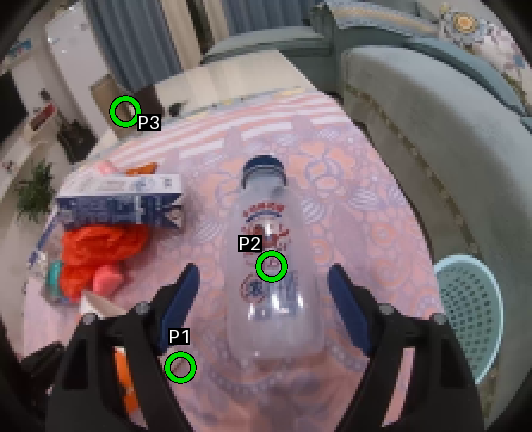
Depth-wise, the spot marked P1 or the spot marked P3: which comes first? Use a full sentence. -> Looking at the spot marked P1 and the spot marked P3, what sits nearer the lens is the spot marked P1.
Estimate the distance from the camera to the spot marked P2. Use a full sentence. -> The spot marked P2 has a depth from the camera of 10.9 centimetres.
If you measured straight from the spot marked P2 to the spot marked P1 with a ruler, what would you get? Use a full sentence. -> The actual distance between the spot marked P2 and the spot marked P1 is close to 11.9 centimetres.
